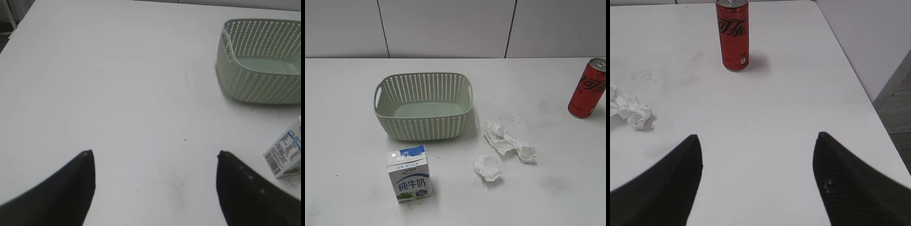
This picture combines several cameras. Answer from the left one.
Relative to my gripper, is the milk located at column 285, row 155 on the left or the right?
right
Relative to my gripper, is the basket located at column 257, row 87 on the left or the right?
right
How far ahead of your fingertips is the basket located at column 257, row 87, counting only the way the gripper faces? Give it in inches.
approx. 10.3 in
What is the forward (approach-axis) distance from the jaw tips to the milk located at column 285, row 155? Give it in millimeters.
approx. 163 mm
